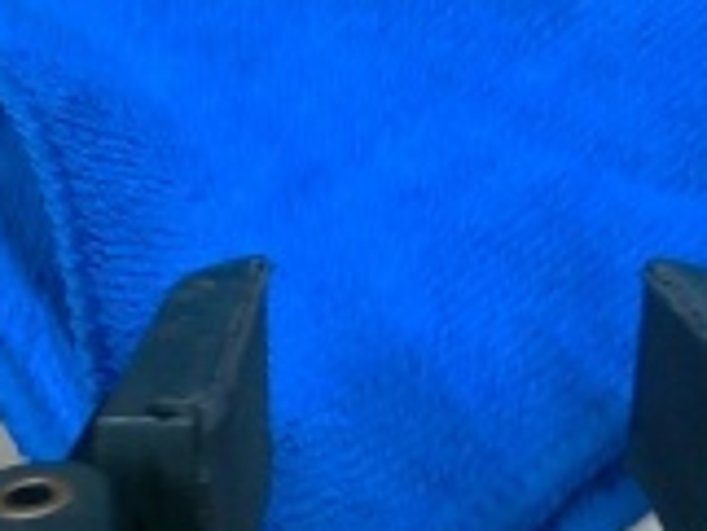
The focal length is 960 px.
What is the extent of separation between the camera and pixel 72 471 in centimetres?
6.7

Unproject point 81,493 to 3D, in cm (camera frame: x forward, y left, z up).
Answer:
(6.5, 1.8, -1.6)

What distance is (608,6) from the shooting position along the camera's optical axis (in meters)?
0.137

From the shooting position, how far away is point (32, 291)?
0.399ft

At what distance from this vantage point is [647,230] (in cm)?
11.6

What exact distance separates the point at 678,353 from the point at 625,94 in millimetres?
55

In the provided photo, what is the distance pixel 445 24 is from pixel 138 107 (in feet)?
0.155

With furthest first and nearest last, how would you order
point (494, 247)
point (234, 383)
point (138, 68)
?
point (138, 68), point (494, 247), point (234, 383)

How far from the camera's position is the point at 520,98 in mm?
135

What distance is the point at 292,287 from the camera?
0.395ft

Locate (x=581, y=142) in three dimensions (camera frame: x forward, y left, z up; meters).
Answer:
(0.128, -0.031, 0.017)

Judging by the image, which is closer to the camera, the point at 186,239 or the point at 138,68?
the point at 186,239

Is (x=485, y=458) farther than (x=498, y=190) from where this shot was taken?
No

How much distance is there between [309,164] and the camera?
5.26 inches

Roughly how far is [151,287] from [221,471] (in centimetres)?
4.7

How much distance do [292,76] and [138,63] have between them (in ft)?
0.079

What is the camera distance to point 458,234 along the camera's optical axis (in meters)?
0.121

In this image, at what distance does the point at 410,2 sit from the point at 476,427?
74mm

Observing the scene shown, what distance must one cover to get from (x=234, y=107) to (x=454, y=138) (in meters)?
0.033

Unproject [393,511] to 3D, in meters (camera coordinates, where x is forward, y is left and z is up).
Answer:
(0.096, -0.004, -0.025)

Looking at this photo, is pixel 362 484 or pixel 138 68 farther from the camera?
pixel 138 68

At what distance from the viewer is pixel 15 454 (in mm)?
125

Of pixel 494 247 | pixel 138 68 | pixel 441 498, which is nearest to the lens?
pixel 441 498
